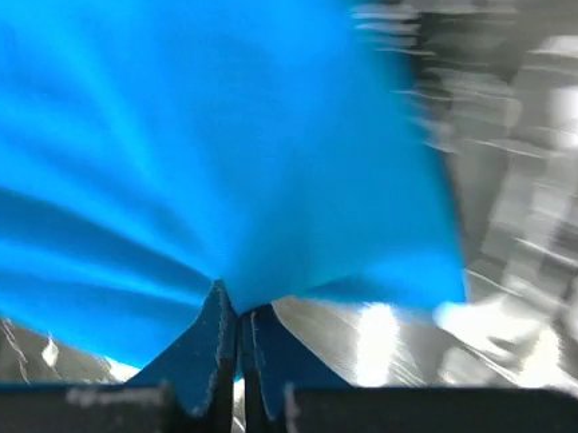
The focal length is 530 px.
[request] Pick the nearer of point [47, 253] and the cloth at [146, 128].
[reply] the cloth at [146, 128]
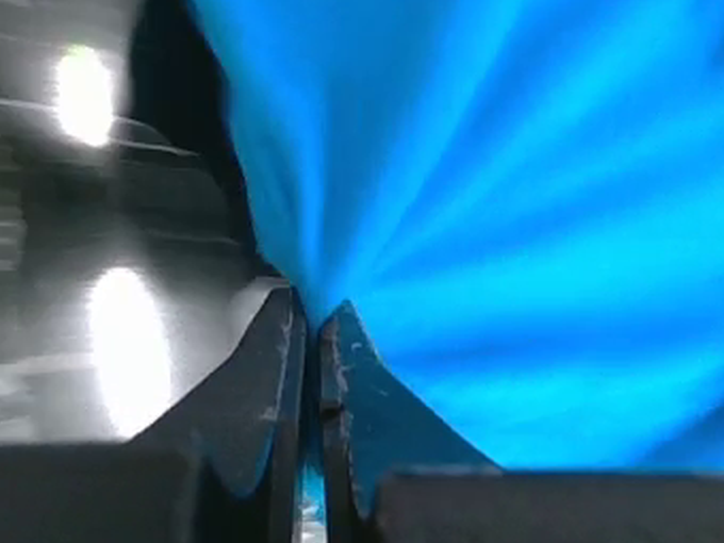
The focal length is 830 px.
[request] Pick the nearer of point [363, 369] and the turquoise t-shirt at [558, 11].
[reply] point [363, 369]
